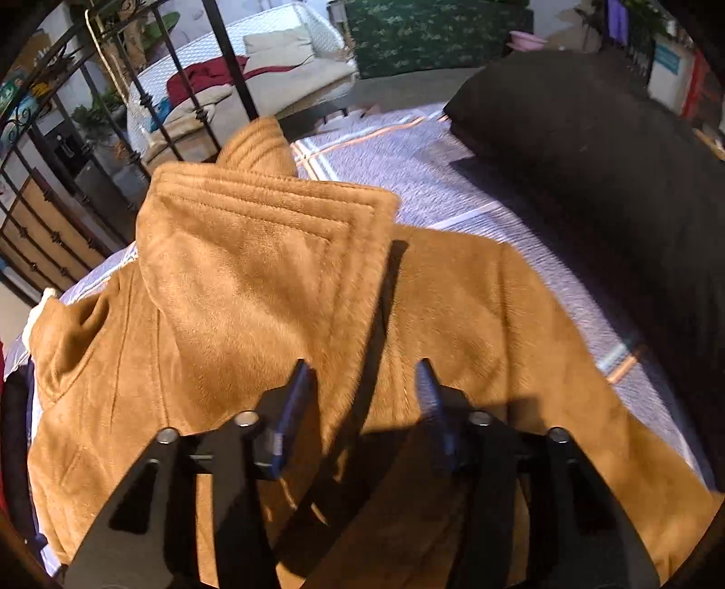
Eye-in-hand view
Input: How far off is the coat @ column 253, row 290 from whoever took this picture?
Output: approximately 14.1 centimetres
Input: I'd like the distance from the camera to the point at column 275, row 461.
Output: approximately 6.4 centimetres
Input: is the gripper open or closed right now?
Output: it's open
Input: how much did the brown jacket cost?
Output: can't tell from the photo
Input: Tell me the distance from the viewpoint to the bedsheet @ column 481, row 189.
Output: approximately 21.2 centimetres
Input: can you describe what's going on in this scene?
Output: a brown suede-looking jacket is spread out on a blue-grey striped cloth, with a black gripper reaching in over it. there's a big dark cushion-like thing on the right. behind are a black metal railing and a white woven seat with cushions and a dark red cloth on it.
Input: Can you tell how far the point at column 473, row 263 is from the camera?
Output: approximately 15.3 centimetres
